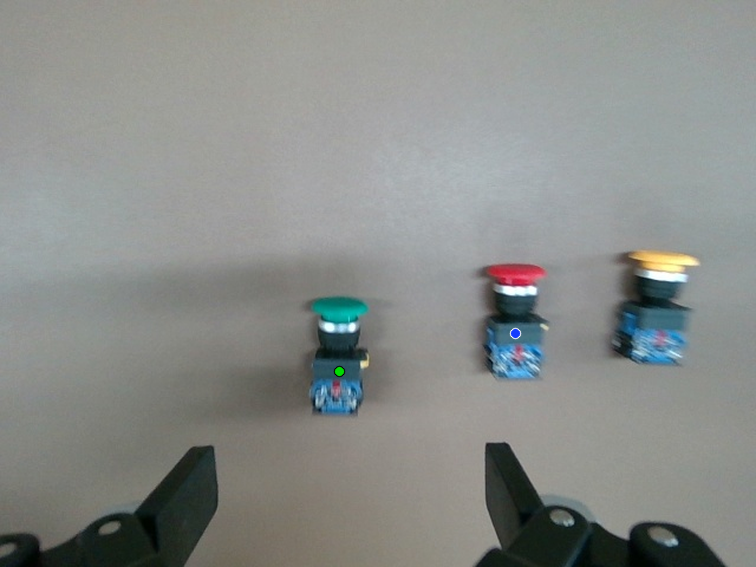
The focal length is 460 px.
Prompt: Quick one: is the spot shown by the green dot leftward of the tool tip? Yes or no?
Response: yes

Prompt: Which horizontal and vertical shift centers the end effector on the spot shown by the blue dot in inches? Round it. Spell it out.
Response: four inches to the right and zero inches up

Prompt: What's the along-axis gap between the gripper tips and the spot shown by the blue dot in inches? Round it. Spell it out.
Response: six inches

